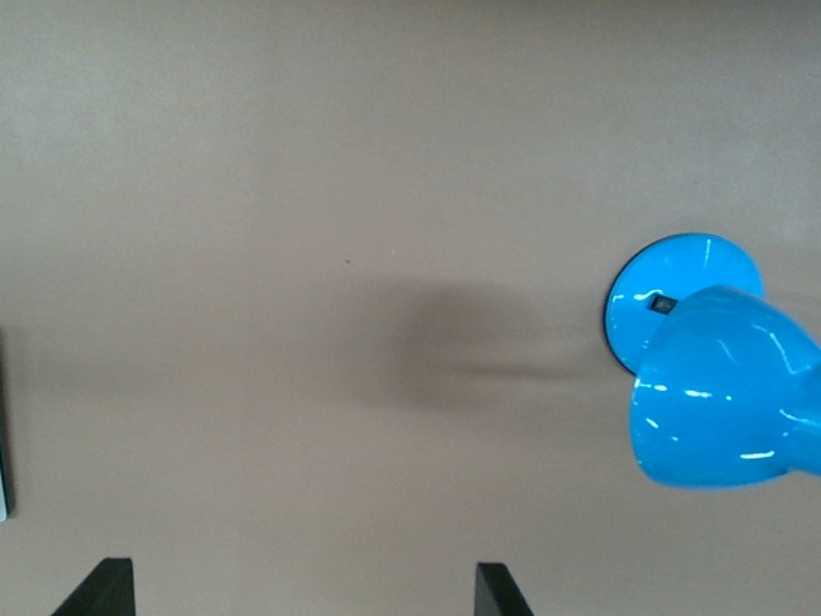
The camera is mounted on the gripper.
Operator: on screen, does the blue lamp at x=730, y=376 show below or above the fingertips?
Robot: Above
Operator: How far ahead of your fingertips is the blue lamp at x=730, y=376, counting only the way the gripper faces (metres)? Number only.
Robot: 0.139
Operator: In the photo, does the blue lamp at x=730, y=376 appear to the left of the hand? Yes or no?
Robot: No
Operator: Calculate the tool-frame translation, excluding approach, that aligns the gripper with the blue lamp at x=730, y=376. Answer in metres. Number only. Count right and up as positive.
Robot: [0.210, 0.037]
